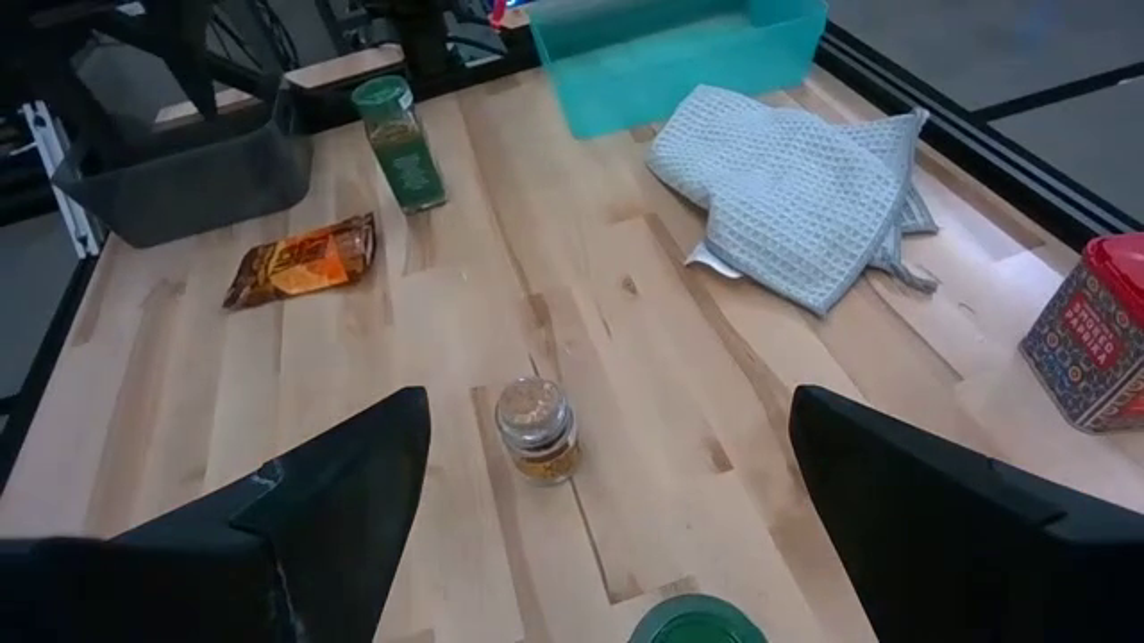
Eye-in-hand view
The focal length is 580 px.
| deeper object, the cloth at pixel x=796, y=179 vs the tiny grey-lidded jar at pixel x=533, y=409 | The cloth |
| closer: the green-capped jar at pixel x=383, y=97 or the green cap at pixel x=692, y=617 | The green cap |
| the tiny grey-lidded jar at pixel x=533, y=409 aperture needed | 3.9 centimeters |
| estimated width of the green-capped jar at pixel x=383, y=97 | 4.2 centimeters |
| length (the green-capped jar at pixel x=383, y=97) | 11.2 centimeters |
